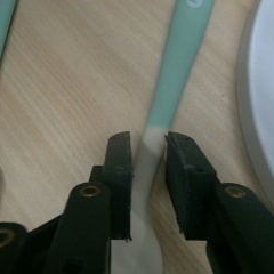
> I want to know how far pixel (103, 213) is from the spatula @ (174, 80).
About 7.2 cm
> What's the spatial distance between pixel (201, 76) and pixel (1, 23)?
About 10.3 cm
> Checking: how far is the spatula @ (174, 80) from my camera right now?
About 11.2 cm
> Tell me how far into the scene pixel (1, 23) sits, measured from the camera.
About 12.2 cm
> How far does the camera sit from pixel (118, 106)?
About 11.7 cm
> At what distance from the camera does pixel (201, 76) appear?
About 11.9 cm
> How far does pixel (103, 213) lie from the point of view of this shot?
About 6.1 cm
